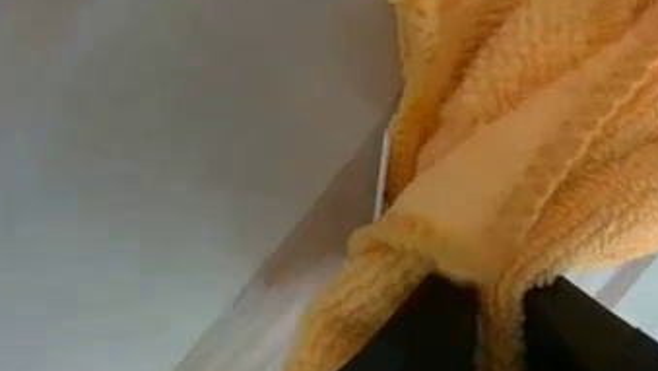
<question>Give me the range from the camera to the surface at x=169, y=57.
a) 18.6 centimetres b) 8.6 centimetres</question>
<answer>b</answer>
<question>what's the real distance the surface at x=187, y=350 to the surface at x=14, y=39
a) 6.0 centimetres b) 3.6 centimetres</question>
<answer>a</answer>
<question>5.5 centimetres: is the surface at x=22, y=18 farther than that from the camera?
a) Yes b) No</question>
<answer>a</answer>
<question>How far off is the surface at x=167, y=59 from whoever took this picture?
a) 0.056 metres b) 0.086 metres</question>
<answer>b</answer>
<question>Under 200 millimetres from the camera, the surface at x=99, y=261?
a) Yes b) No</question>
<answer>a</answer>
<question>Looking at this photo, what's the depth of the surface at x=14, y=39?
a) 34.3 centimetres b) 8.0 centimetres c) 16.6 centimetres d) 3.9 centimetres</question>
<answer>b</answer>
